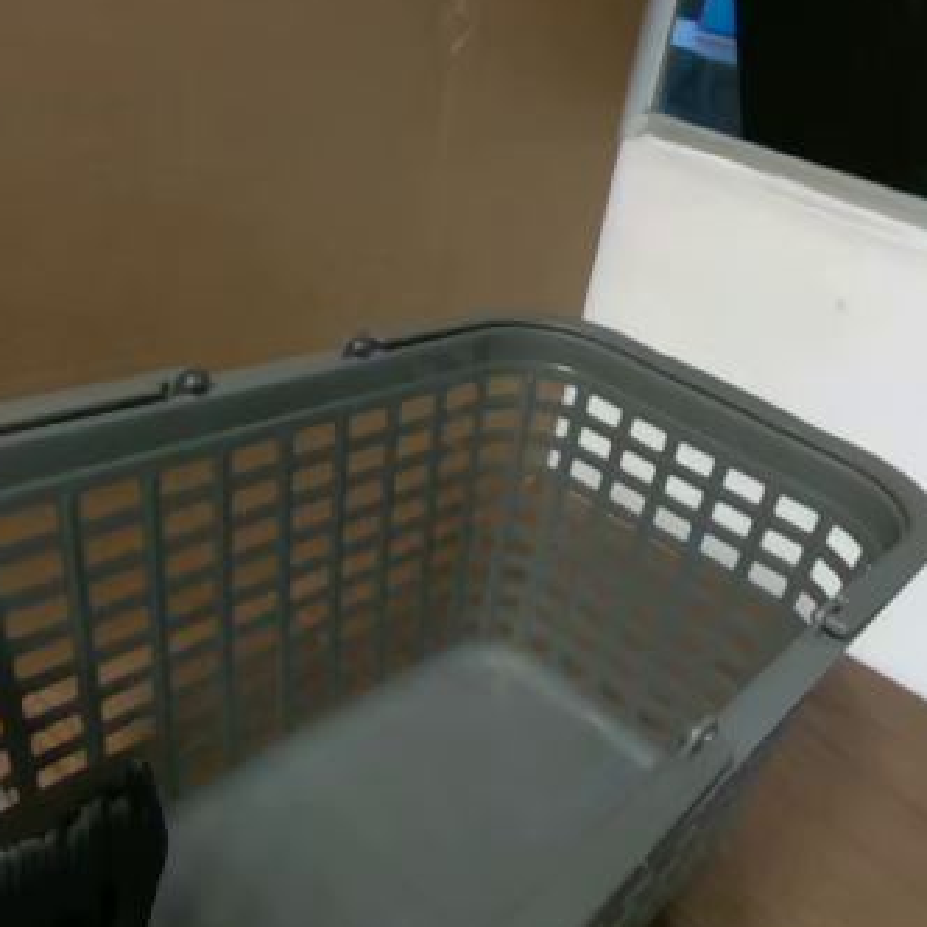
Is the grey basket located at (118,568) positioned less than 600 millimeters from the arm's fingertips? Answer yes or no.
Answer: yes
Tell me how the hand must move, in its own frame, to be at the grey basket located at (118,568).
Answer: 210 millimeters to the left, 138 millimeters down, 274 millimeters forward
